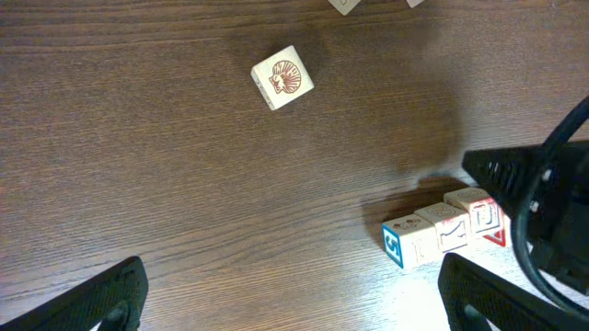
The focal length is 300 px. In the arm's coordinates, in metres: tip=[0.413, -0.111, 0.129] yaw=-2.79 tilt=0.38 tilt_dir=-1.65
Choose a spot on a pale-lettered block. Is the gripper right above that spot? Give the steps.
Pale-lettered block: at (281, 77)
Going straight down, the gripper lands at: (264, 190)
Gap right in the picture ≈ 0.009 m
Gap up in the picture ≈ 0.080 m
Picture right, in the arm's axes = (cos(yaw), sin(yaw)) = (cos(-2.79), sin(-2.79)) = (-0.939, -0.344)
Picture up, in the arm's axes = (-sin(yaw), cos(yaw)) = (0.344, -0.939)
Move = gap right × picture right + gap up × picture up = 0.009 × (-0.939, -0.344) + 0.080 × (0.344, -0.939) = (0.019, -0.078) m
Goal = tip + move = (0.413, -0.111) + (0.019, -0.078) = (0.432, -0.189) m
Length of the move = √(0.019² + (-0.078)²) = 0.080 m
Lined up (within 0.02 m)? 0.080 ≥ 0.02, so no
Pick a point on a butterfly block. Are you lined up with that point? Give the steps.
Butterfly block: at (448, 219)
Going straight down, the gripper lands at: (264, 190)
Gap right in the picture ≈ 0.139 m
Gap up in the picture ≈ -0.021 m
Picture right, in the arm's axes = (cos(yaw), sin(yaw)) = (cos(-2.79), sin(-2.79)) = (-0.939, -0.344)
Picture up, in the arm's axes = (-sin(yaw), cos(yaw)) = (0.344, -0.939)
Move = gap right × picture right + gap up × picture up = 0.139 × (-0.939, -0.344) + (-0.021) × (0.344, -0.939) = (-0.138, -0.028) m
Goal = tip + move = (0.413, -0.111) + (-0.138, -0.028) = (0.275, -0.139) m
Length of the move = √((-0.138)² + (-0.028)²) = 0.141 m
Lined up (within 0.02 m)? 0.141 ≥ 0.02, so no
